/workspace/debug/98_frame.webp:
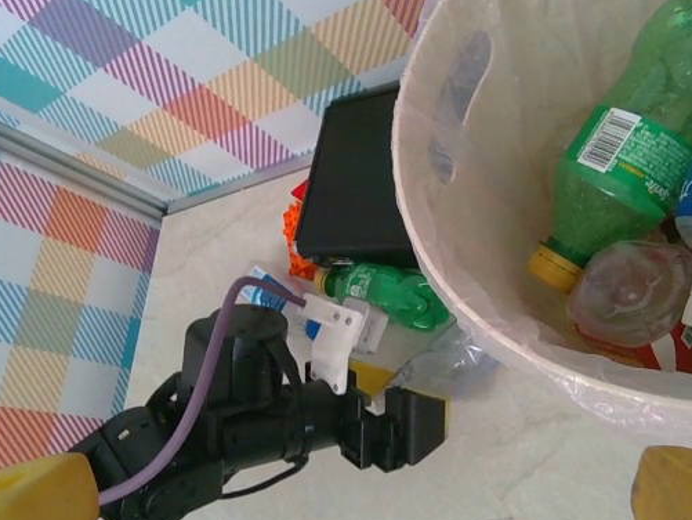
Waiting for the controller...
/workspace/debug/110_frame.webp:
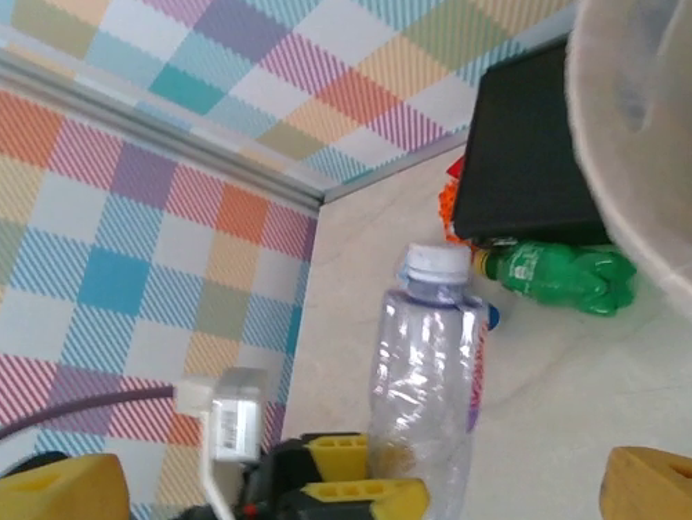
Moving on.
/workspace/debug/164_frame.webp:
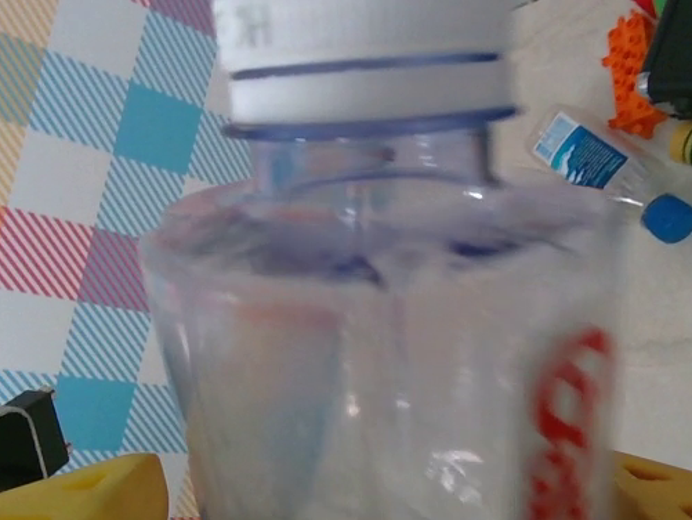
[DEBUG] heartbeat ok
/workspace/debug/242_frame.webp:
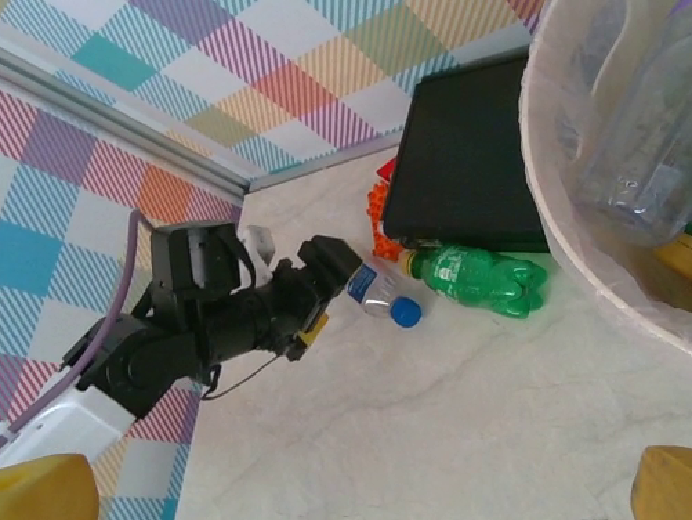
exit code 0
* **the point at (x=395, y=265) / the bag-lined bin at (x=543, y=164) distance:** 447 mm.
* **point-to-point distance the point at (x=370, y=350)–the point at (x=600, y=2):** 466 mm.
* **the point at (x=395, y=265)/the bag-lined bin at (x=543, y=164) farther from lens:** The point at (x=395, y=265).
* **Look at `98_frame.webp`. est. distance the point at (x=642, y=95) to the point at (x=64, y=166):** 855 mm.
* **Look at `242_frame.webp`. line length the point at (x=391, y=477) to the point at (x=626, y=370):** 265 mm.
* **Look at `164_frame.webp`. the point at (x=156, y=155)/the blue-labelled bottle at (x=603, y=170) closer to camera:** The blue-labelled bottle at (x=603, y=170).
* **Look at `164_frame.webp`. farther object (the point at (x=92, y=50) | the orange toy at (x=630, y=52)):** The point at (x=92, y=50).
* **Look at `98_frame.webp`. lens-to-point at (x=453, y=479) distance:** 491 mm.
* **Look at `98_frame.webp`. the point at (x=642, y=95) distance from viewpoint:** 267 mm.
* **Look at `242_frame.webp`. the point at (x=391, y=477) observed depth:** 573 mm.
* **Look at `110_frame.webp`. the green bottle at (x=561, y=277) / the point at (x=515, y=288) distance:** 50 mm.
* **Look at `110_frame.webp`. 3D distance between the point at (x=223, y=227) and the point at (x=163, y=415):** 319 mm.
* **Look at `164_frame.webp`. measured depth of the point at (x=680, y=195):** 412 mm.
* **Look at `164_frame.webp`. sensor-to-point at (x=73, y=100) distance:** 604 mm.
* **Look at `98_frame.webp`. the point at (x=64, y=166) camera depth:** 875 mm.
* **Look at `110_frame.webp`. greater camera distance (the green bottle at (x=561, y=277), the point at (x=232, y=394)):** The green bottle at (x=561, y=277).
